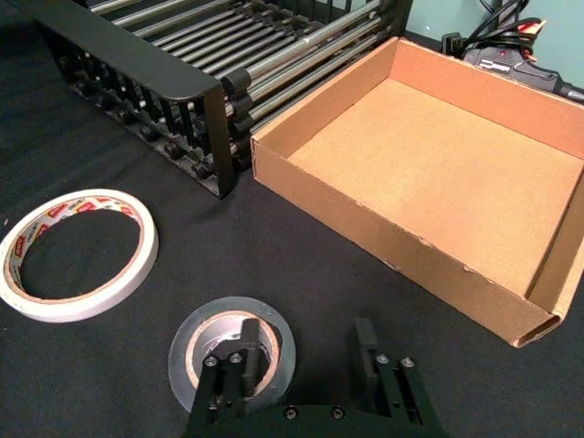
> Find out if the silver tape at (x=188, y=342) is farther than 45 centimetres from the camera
No.
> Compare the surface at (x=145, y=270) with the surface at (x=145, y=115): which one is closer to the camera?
surface at (x=145, y=270)
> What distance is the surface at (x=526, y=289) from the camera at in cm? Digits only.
22.0
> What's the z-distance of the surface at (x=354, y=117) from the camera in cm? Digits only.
32.2
